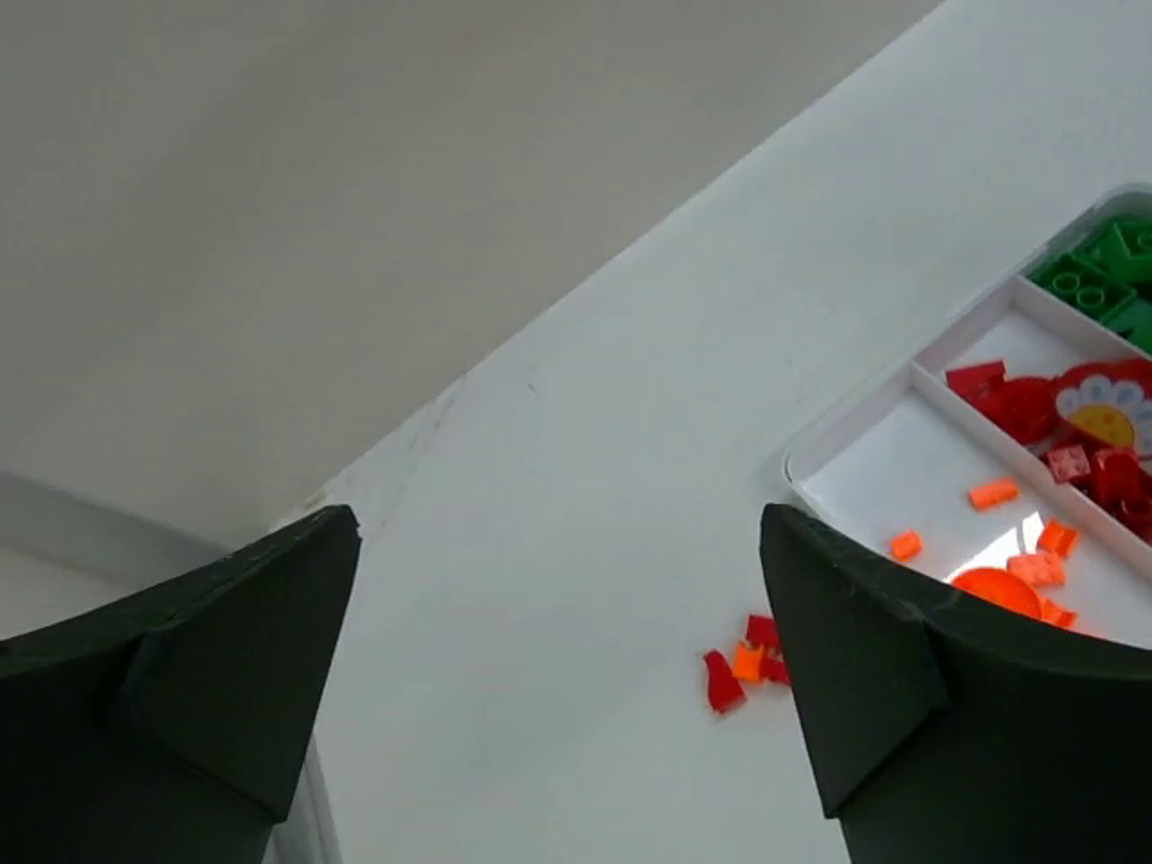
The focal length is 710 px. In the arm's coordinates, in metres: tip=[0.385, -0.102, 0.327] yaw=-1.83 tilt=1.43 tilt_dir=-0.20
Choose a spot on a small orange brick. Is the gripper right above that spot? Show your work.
Small orange brick: at (906, 548)
Spot straight below the gripper: (811, 724)
Offset right in the image ~ 0.071 m
Offset up in the image ~ 0.089 m
Image right, in the arm's axes = (cos(yaw), sin(yaw)) = (cos(-1.83), sin(-1.83)) = (-0.256, -0.967)
Image up, in the arm's axes = (-sin(yaw), cos(yaw)) = (0.967, -0.256)
Move = offset right * image right + offset up * image up = 0.071 * (-0.256, -0.967) + 0.089 * (0.967, -0.256) = (0.068, -0.091) m
Target = tip + move = (0.385, -0.102) + (0.068, -0.091) = (0.453, -0.193) m
Distance to move = sqrt(0.068**2 + (-0.091)**2) = 0.114 m
Lined up (within 0.02 m)? 0.114 >= 0.02, so no
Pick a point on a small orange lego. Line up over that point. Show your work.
Small orange lego: at (1001, 490)
Spot straight below the gripper: (811, 724)
Offset right in the image ~ 0.127 m
Offset up in the image ~ 0.113 m
Image right, in the arm's axes = (cos(yaw), sin(yaw)) = (cos(-1.83), sin(-1.83)) = (-0.256, -0.967)
Image up, in the arm's axes = (-sin(yaw), cos(yaw)) = (0.967, -0.256)
Move = offset right * image right + offset up * image up = 0.127 * (-0.256, -0.967) + 0.113 * (0.967, -0.256) = (0.077, -0.152) m
Target = tip + move = (0.385, -0.102) + (0.077, -0.152) = (0.462, -0.254) m
Distance to move = sqrt(0.077**2 + (-0.152)**2) = 0.170 m
Lined up before the move (within 0.02 m)? 0.170 >= 0.02, so no
